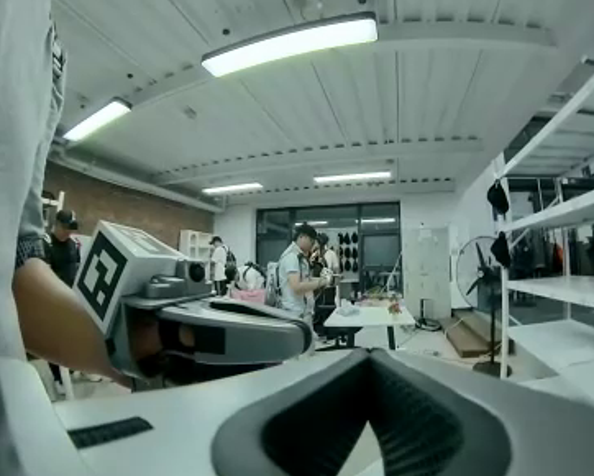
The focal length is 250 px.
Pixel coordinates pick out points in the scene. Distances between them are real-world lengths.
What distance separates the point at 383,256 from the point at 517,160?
3.698 m

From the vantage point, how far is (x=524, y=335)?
1116 millimetres

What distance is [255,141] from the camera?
3.324m

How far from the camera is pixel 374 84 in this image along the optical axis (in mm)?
1985

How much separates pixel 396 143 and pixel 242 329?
3440 mm

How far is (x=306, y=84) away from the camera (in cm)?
212.0

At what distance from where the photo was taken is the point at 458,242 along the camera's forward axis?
3920 mm

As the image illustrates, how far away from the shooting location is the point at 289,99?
236.0 centimetres

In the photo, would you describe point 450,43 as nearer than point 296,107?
Yes

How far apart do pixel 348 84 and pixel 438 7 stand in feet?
3.493

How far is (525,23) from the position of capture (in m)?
0.881

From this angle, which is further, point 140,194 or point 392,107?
point 140,194

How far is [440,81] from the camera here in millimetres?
1755

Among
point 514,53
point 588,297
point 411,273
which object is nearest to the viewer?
point 588,297

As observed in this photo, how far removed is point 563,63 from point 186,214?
6.102 meters

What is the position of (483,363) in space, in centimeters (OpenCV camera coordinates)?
(184.9, 136.6, 194.0)

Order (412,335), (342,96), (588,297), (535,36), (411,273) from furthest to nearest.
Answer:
(411,273) > (412,335) > (342,96) > (535,36) > (588,297)

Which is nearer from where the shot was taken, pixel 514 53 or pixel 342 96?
pixel 514 53

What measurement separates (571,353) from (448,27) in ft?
7.082

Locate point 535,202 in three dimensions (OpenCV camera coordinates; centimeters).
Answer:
(489.5, -75.1, 359.7)

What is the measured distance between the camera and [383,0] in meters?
1.130

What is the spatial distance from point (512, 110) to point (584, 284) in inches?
77.90

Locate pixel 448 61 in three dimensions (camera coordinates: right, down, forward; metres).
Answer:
(1.149, -1.480, 1.504)
